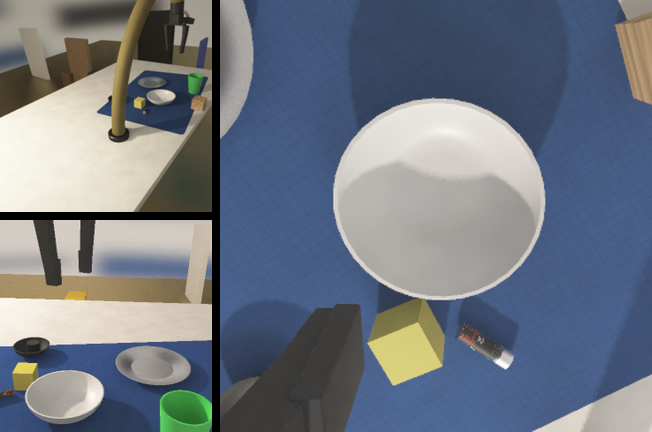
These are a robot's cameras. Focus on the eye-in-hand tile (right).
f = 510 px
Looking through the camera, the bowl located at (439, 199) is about 15.3 inches away.
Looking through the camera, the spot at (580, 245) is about 15.6 inches away.
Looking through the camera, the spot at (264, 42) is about 14.3 inches away.
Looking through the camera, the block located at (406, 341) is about 15.2 inches away.
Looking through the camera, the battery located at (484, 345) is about 16.4 inches away.
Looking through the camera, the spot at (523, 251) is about 14.3 inches away.
